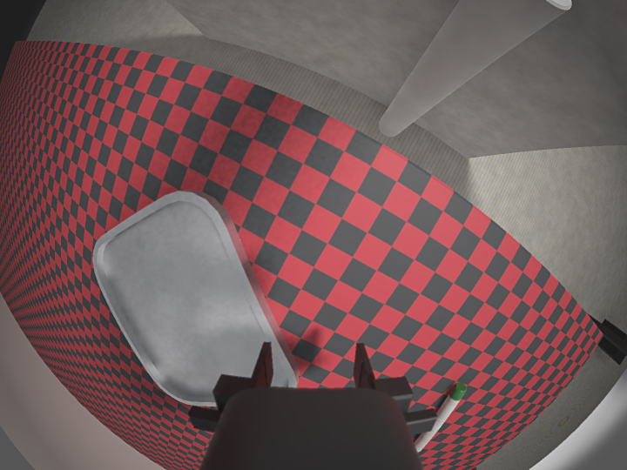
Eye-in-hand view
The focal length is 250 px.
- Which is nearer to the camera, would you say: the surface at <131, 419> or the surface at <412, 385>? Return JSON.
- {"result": "surface at <412, 385>"}
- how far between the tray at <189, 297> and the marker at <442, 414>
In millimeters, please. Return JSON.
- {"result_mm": 244}
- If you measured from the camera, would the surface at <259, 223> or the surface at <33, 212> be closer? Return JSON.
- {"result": "surface at <259, 223>"}
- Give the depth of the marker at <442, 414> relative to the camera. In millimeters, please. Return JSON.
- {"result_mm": 166}
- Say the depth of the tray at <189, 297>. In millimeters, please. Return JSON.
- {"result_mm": 171}
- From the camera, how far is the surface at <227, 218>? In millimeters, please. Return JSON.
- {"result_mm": 153}
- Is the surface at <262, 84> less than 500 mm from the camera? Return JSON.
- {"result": false}
